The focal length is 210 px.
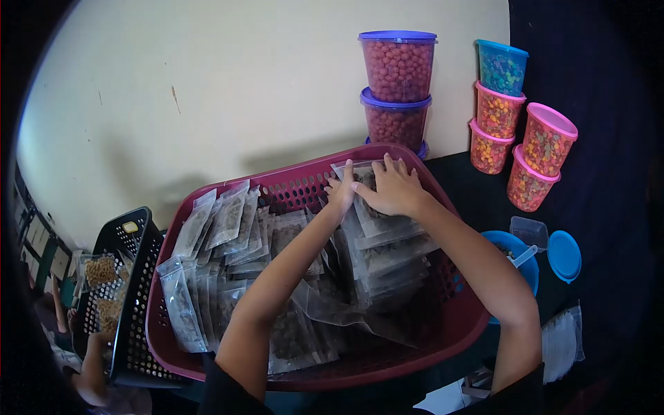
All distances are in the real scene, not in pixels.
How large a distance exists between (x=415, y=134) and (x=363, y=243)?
401mm

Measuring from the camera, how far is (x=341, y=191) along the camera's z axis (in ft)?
1.147

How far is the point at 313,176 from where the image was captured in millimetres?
484

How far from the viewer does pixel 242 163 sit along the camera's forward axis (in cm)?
80.9

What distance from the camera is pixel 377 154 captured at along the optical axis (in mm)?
447

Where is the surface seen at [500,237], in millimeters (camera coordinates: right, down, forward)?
(363, 82, 366)

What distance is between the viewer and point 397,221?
1.032 feet

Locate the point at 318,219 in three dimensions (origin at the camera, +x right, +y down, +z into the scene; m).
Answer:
(-0.027, 0.028, 0.313)

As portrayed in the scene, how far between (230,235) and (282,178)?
7.25 inches

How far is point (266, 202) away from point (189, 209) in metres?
0.199

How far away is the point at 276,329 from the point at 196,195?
35.6 cm

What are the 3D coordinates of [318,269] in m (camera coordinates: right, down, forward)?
(-0.039, 0.138, 0.415)

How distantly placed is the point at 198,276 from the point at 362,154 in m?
0.423

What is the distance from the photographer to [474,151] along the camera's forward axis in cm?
72.9

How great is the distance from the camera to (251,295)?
0.704ft

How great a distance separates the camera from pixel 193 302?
27.7 centimetres

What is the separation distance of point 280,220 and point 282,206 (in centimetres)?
3.9

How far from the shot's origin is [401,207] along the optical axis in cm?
25.8
